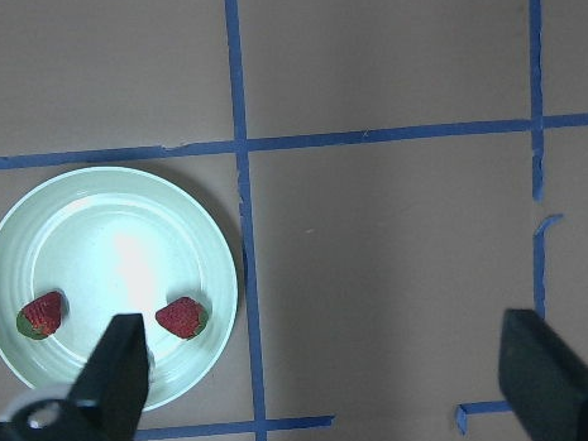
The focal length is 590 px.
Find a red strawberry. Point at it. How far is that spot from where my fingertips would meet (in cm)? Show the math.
Where the fingertips would meet: pixel (322, 328), depth: about 15.9 cm
Red strawberry: pixel (183, 316), depth: about 45.8 cm
Forward = object depth - fingertip depth = 45.8 - 15.9 = 29.9 cm
Right of the fingertips: about -8.6 cm
Down from the fingertips: about 6.3 cm
Straight-line distance = sqrt(forward^2 + right^2 + down^2) = sqrt(29.9^2 + (-8.6)^2 + 6.3^2) = 31.7 cm
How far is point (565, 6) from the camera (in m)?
0.468
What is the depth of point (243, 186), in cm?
47.6
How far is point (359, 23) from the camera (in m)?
0.465
